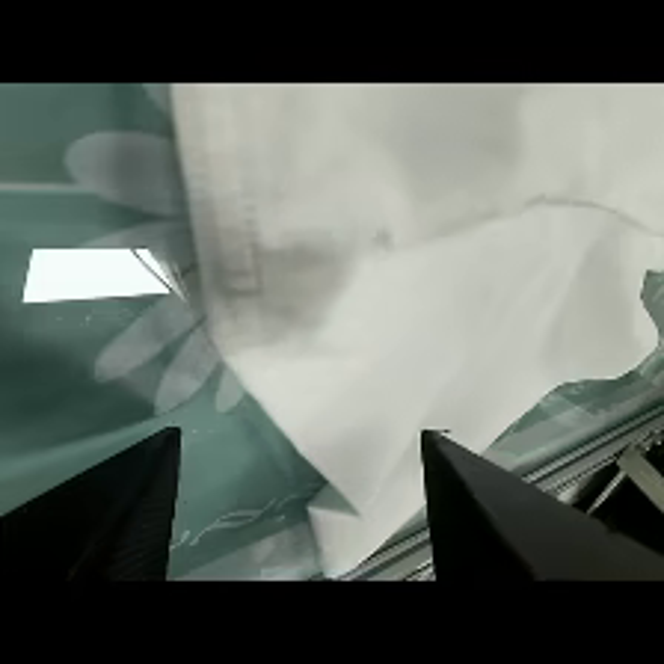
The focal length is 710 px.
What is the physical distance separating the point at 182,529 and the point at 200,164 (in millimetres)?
123

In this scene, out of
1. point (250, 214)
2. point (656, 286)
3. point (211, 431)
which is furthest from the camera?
point (656, 286)

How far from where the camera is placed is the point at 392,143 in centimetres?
16.9

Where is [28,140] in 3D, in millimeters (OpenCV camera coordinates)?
(-45, -33, 115)

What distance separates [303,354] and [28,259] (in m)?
0.089

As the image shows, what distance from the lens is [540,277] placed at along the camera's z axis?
10.50 inches

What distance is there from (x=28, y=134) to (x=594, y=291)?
26.0 centimetres

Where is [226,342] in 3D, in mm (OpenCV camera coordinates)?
(-20, 0, 176)

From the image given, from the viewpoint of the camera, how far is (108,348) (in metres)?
0.153

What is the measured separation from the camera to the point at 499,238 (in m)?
0.229

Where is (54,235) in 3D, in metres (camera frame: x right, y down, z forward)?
(-0.046, -0.019, 0.128)

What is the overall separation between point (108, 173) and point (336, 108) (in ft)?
0.169

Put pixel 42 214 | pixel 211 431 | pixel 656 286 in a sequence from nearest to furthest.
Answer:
pixel 42 214, pixel 211 431, pixel 656 286

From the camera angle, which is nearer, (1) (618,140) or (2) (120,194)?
(2) (120,194)

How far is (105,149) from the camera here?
12.4 cm

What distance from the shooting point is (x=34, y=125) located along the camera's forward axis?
4.50 inches

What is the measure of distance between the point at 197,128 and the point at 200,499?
12.0 centimetres

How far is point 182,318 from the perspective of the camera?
16.2cm

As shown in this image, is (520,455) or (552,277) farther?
(520,455)

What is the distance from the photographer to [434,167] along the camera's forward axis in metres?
0.185

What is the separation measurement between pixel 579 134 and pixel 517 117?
0.038 metres

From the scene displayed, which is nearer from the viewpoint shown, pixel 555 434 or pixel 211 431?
pixel 211 431

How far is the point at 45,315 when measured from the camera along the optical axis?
0.138 meters
